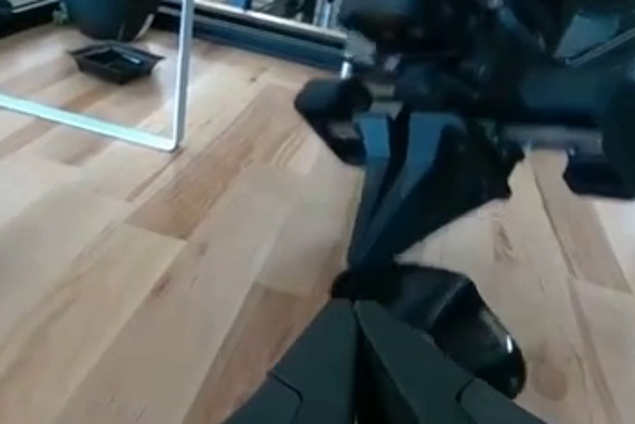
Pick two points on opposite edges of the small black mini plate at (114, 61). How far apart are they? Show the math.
True span ≈ 7.0 cm
Edges: (76, 51), (149, 72)
Span in pixels = sqrt((149 - 76)^2 + (72 - 51)^2) = 76 px
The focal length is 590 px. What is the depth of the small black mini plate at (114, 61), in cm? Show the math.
Depth = focal length * true span / span in pixels = 590 * 7.0 / 76 = 54.3 cm
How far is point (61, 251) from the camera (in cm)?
31.2
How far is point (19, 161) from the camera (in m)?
0.380
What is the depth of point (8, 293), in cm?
27.8
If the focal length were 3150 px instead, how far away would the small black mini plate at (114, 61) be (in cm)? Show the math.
Depth = focal length * true span / span in pixels = 3150 * 7.0 / 76 = 290.1 cm
